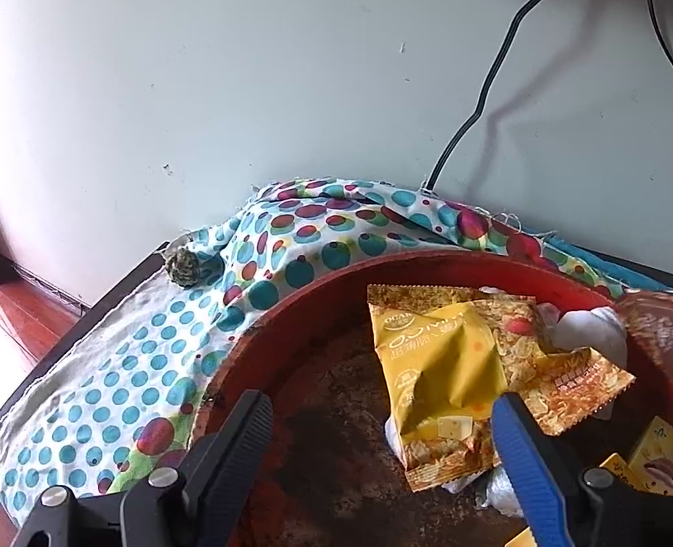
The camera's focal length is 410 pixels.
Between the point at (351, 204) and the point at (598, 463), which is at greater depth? The point at (351, 204)
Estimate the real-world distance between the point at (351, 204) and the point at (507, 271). 16.5cm
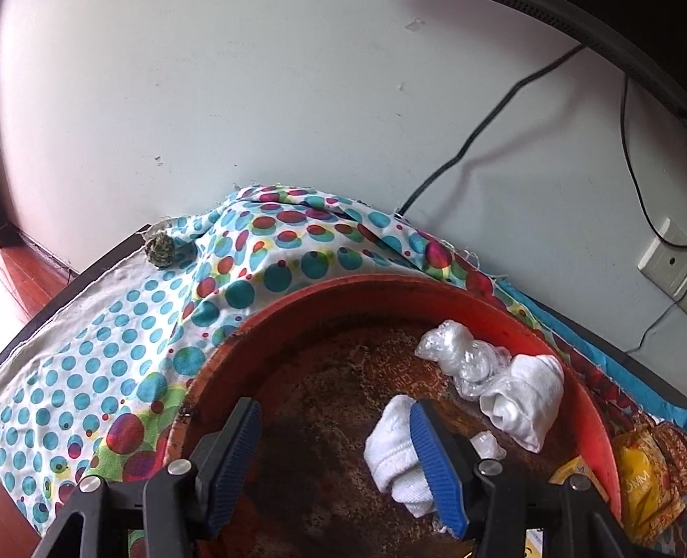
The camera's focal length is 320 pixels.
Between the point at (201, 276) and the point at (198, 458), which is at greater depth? The point at (201, 276)
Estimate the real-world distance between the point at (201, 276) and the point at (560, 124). 41.3cm
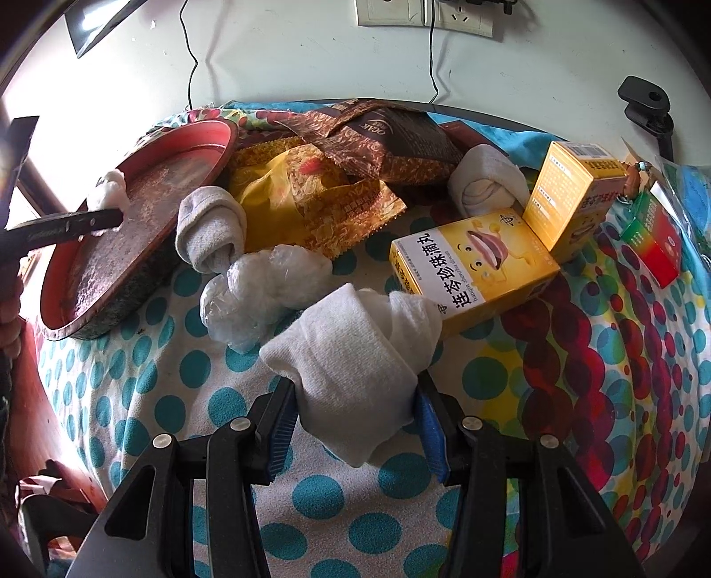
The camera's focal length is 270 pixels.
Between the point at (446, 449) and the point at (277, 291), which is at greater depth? The point at (277, 291)
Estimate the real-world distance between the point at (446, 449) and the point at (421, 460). 5.2cm
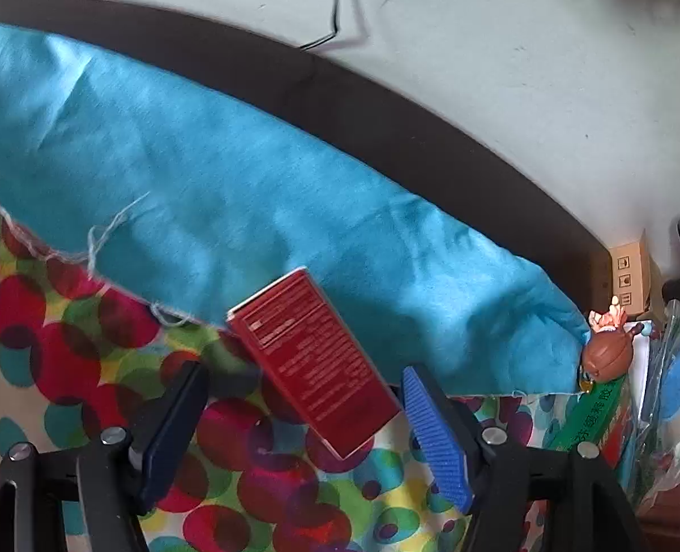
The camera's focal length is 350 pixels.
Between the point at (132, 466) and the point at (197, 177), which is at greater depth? The point at (197, 177)
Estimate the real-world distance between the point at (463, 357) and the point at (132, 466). 13.2cm
